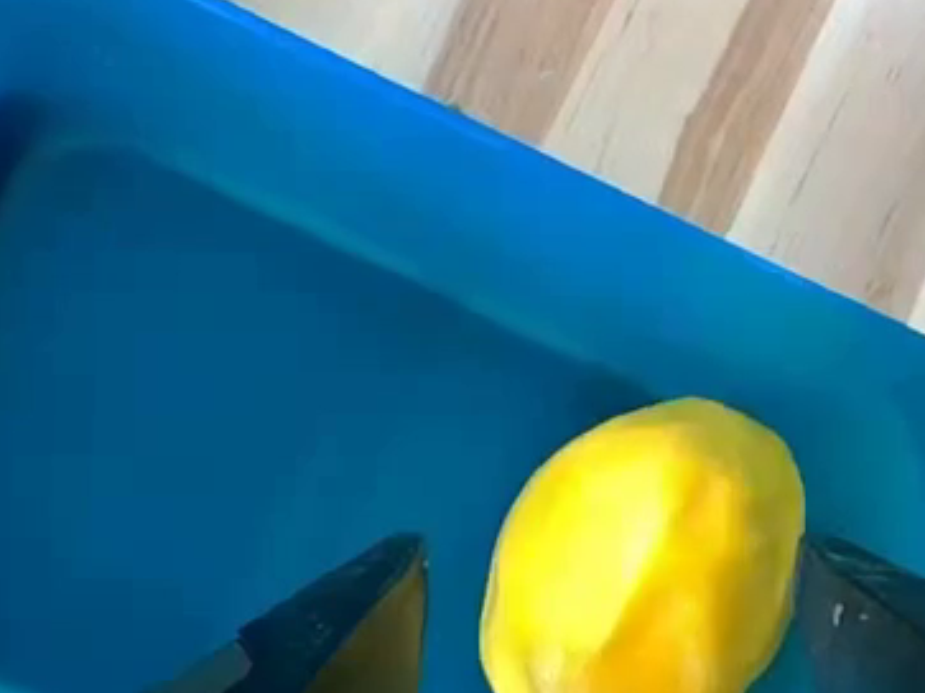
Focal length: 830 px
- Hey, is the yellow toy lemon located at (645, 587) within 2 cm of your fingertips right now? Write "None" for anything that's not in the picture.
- yes
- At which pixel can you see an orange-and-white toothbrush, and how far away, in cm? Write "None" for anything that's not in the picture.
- None
